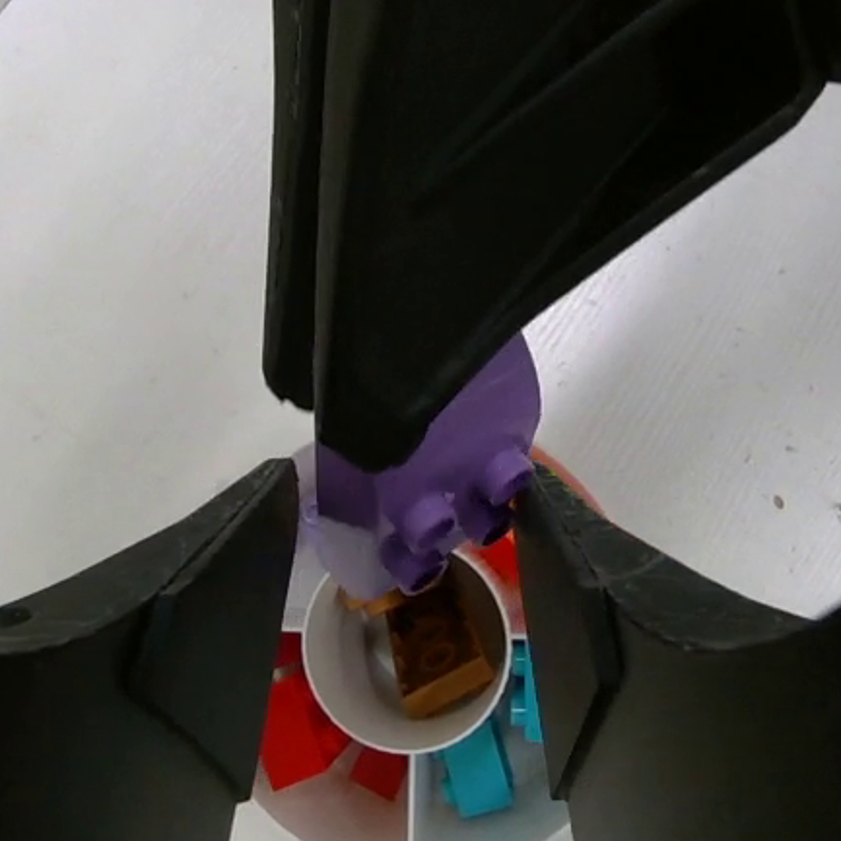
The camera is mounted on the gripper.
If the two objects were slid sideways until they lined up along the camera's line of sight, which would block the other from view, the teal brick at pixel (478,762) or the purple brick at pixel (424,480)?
the purple brick
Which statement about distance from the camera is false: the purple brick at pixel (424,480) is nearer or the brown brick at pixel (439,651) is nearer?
the brown brick is nearer
